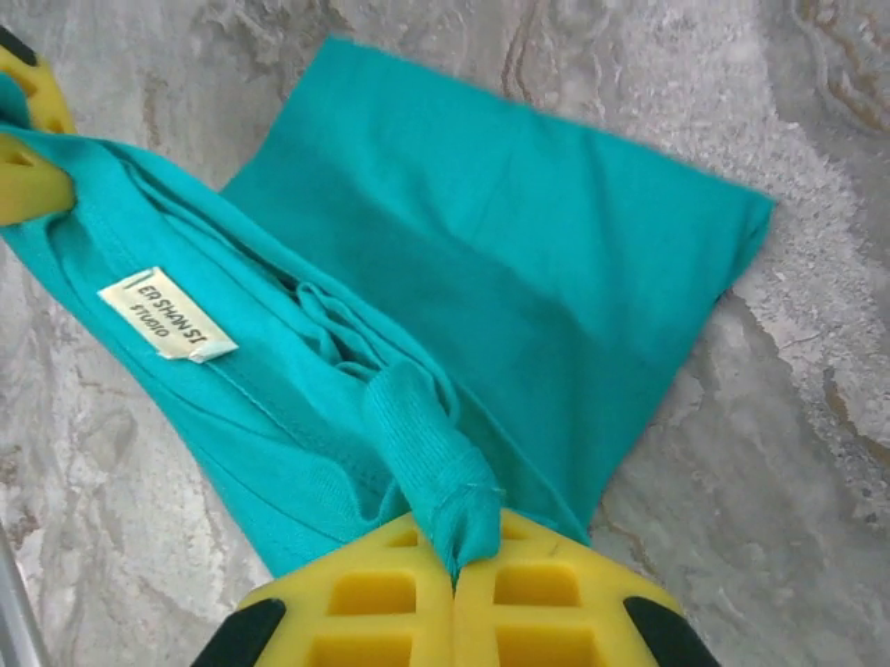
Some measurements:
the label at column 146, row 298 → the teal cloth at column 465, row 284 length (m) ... 0.111
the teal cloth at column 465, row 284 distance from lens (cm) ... 21.2
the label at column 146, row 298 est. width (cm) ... 1.5
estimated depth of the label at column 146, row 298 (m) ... 0.143
